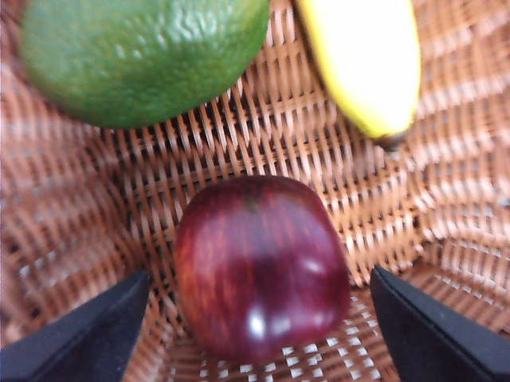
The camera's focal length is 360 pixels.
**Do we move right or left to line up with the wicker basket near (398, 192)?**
Right

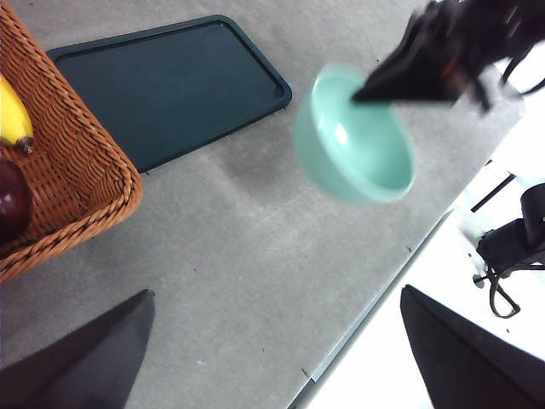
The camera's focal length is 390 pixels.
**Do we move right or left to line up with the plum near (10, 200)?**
Left

